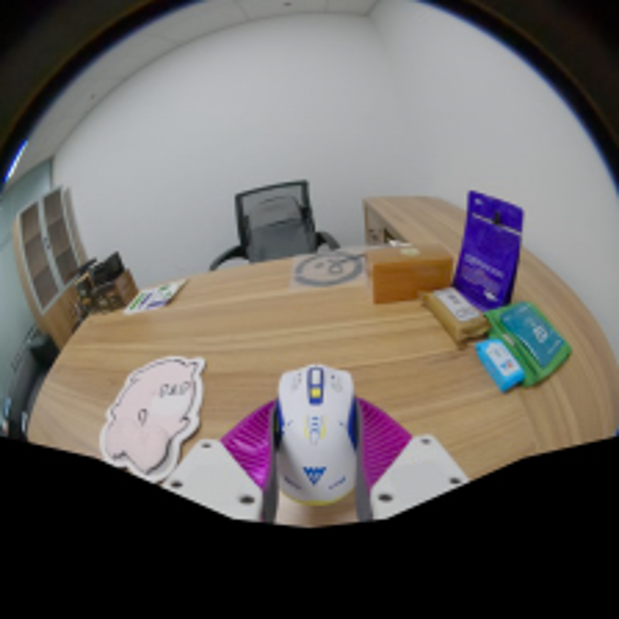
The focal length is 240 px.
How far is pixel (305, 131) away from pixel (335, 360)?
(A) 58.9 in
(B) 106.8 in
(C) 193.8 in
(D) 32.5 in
A
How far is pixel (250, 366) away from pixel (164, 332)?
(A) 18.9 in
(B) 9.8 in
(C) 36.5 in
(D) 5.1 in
B
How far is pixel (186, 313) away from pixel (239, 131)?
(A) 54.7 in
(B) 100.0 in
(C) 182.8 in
A
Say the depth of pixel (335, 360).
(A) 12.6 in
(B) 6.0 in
A
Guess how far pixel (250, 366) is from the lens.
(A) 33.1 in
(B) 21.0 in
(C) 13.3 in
C
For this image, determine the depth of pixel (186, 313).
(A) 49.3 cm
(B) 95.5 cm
A
